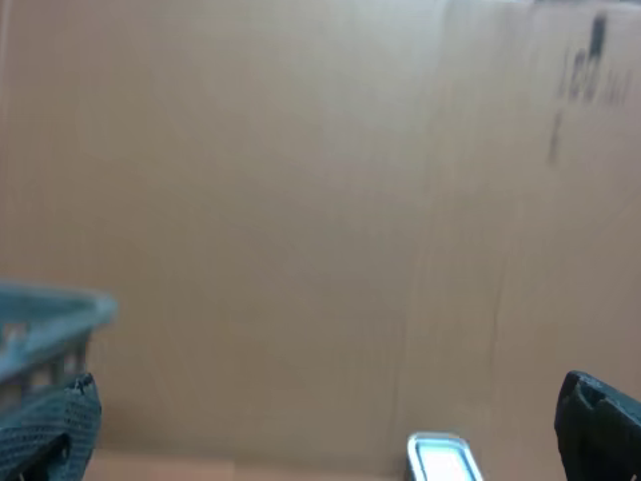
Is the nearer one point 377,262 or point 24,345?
point 24,345

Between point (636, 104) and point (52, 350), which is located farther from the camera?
point (636, 104)

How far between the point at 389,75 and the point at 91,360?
0.635 metres

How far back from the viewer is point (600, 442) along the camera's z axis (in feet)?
0.245

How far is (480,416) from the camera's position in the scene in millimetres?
680

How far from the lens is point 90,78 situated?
0.656m

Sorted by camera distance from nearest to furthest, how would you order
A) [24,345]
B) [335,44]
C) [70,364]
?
1. [24,345]
2. [70,364]
3. [335,44]

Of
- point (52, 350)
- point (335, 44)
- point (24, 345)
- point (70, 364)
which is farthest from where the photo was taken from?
point (335, 44)

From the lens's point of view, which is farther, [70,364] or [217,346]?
[217,346]

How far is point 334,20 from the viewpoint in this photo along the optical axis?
648 millimetres

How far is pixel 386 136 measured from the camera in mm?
657

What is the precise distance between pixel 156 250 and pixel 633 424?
67.0 cm

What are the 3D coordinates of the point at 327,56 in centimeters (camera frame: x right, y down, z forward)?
(1.1, -27.6, 65.1)

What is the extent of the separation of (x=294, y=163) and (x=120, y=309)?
0.351m

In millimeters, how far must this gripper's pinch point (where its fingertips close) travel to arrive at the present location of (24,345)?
282

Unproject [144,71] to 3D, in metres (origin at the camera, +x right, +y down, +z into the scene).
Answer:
(-0.265, -0.255, 0.654)

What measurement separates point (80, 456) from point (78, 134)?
688 mm

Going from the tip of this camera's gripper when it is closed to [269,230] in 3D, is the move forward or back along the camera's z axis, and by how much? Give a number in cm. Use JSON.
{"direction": "forward", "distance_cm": 56.9}

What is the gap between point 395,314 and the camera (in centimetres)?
67.0

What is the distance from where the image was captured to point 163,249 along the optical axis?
667 mm

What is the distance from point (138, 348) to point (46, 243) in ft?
0.705

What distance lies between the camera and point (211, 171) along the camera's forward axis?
0.661 meters

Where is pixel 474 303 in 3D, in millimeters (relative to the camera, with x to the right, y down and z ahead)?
(240, 99, 671)

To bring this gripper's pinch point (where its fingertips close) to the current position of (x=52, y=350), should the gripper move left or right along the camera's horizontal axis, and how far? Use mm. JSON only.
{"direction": "left", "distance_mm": 195}

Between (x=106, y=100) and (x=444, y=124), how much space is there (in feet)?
1.687

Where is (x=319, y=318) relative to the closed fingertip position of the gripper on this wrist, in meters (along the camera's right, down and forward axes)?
(-0.001, 0.086, 0.575)

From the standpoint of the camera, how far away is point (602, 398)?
76 mm
